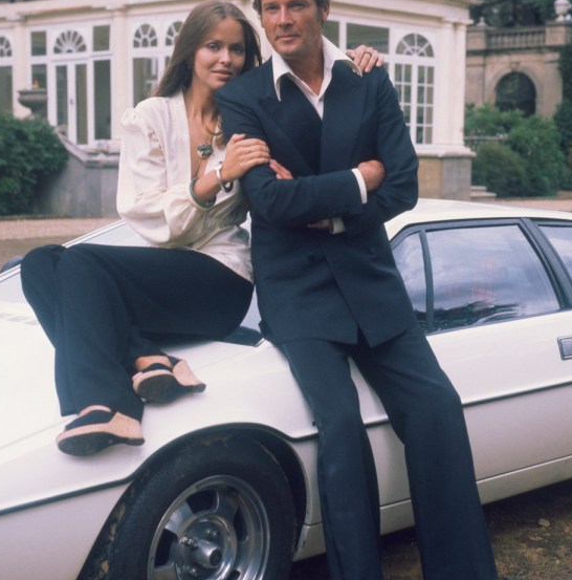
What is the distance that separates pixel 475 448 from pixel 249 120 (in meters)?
1.42

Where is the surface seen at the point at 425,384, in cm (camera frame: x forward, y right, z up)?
(349, 45, -30)

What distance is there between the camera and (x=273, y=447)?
3424 mm

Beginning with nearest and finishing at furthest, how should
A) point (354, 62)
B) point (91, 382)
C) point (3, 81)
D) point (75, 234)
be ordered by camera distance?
point (91, 382)
point (354, 62)
point (75, 234)
point (3, 81)

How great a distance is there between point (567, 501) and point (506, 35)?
35.7 meters

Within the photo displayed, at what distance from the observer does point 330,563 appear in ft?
10.8

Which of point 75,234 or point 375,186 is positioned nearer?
point 375,186

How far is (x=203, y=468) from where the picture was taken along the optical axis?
124 inches

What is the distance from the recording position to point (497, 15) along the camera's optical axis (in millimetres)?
46779

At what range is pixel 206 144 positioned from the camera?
3.66 metres

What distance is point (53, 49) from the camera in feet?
80.6

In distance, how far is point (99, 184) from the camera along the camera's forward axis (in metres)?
19.8

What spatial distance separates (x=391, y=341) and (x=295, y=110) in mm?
820

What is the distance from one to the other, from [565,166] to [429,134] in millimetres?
8481

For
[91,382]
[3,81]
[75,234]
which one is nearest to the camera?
[91,382]

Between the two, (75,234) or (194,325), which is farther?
(75,234)

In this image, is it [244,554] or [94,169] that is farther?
[94,169]

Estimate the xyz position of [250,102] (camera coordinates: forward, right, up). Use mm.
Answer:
(3513, -113, 606)

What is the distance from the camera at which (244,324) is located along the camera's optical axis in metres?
3.73

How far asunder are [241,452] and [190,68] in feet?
4.49

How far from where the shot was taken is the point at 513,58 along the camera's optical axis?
38223 mm

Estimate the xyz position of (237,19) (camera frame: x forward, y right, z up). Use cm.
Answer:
(377, -17, 94)

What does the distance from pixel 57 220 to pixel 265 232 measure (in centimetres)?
1546
